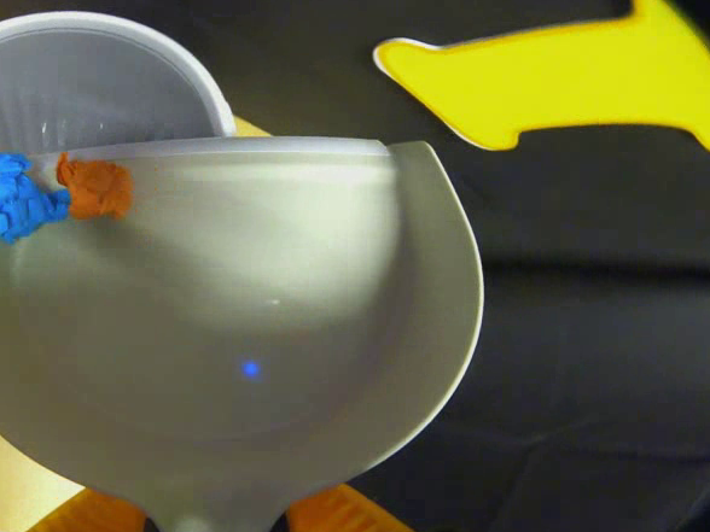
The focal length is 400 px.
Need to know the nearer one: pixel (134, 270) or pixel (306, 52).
pixel (134, 270)
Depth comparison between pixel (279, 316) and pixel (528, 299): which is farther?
pixel (528, 299)
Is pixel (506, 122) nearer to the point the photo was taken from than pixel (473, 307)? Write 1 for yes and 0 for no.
0
